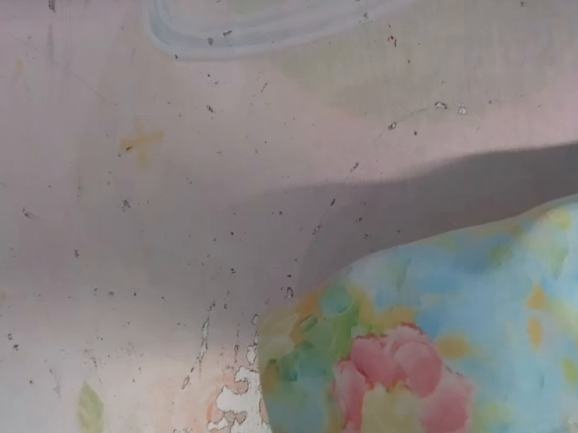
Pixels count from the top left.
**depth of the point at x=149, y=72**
around 8.1 inches

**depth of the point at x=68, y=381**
around 7.9 inches

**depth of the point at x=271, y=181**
around 7.3 inches

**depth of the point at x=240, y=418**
around 6.9 inches

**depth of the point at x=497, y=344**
around 3.9 inches

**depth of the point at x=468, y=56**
around 6.6 inches

